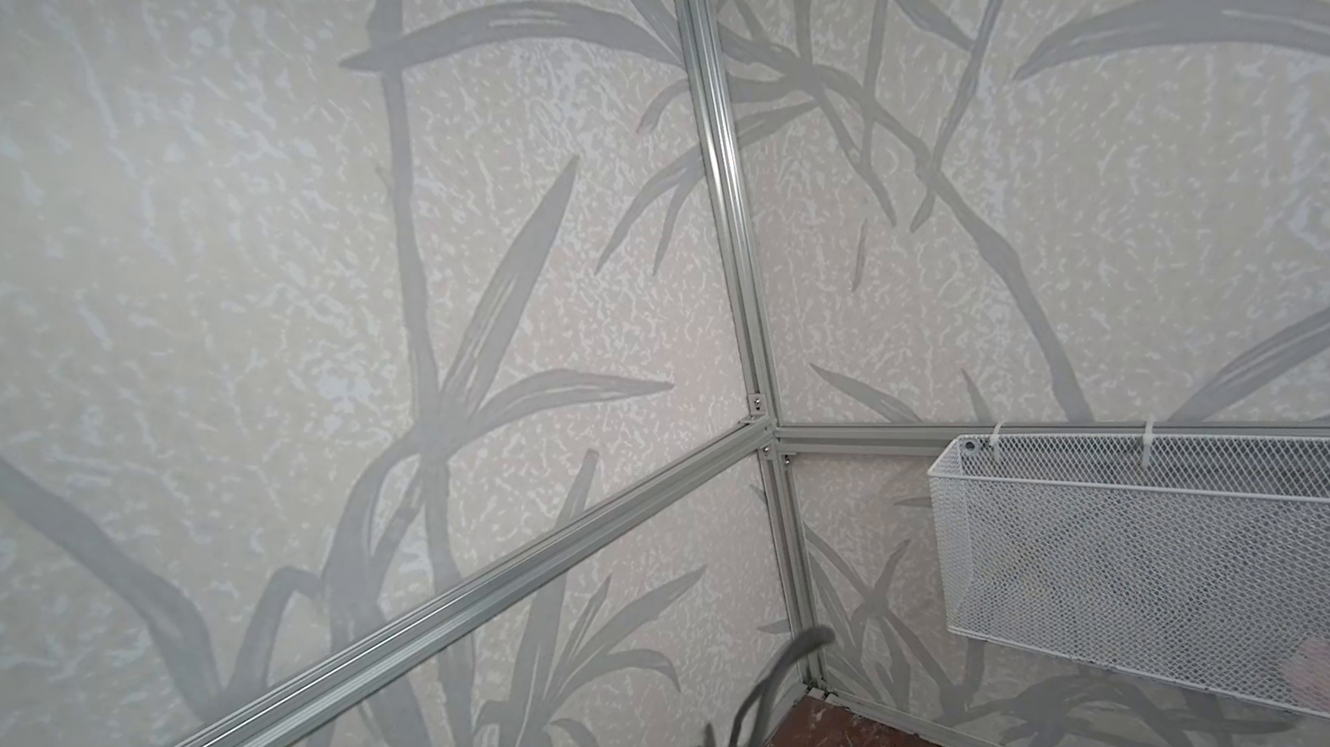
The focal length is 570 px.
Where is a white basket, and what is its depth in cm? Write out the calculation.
Location: (1261, 569)
Endpoints: (1171, 681), (1226, 435)
Span in the image = √((1226 - 1171)² + (681 - 435)²) = 252 px
Real span ≈ 20.1 cm
Depth = focal length × real span / span in the image = 570 × 20.1 / 252 = 45.5 cm
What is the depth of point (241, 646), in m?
0.389
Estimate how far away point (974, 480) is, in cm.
55.9
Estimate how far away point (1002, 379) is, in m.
0.604
